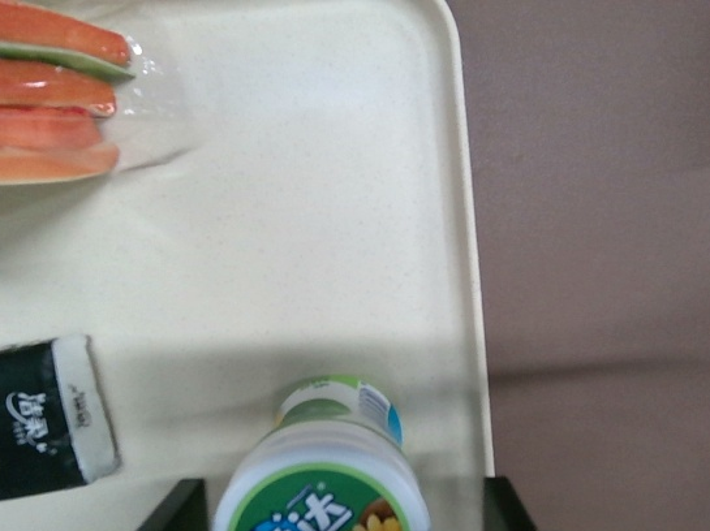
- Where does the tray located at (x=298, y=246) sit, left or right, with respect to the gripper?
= left
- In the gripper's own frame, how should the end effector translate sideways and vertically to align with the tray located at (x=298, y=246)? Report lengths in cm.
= 2.3 left and 7.3 up
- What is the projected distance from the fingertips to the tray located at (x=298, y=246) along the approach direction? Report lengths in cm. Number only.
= 5.1
